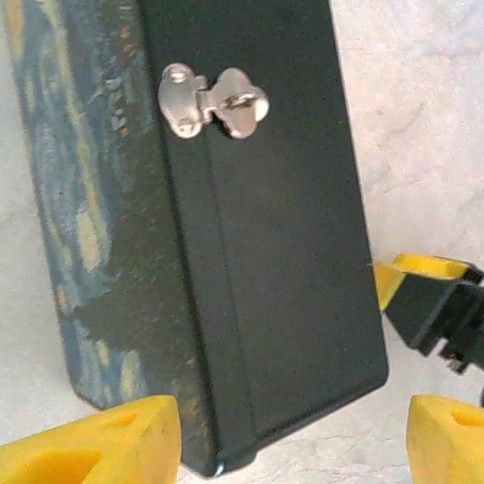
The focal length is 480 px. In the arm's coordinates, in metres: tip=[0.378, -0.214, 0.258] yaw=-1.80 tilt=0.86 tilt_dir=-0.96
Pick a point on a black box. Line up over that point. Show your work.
Black box: at (262, 226)
Where the gripper would land: (43, 349)
Error right in the image ≈ 0.033 m
Error up in the image ≈ 0.050 m
Image right, in the arm's axes = (cos(yaw), sin(yaw)) = (cos(-1.80), sin(-1.80)) = (-0.227, -0.974)
Image up, in the arm's axes = (-sin(yaw), cos(yaw)) = (0.974, -0.227)
Move = error right × image right + error up × image up = 0.033 × (-0.227, -0.974) + 0.050 × (0.974, -0.227) = (0.041, -0.043) m
New position = tip + move = (0.378, -0.214) + (0.041, -0.043) = (0.419, -0.257) m
Length of the move = √(0.041² + (-0.043)²) = 0.059 m
Lined up before the move (within 0.02 m)? 0.059 ≥ 0.02, so no
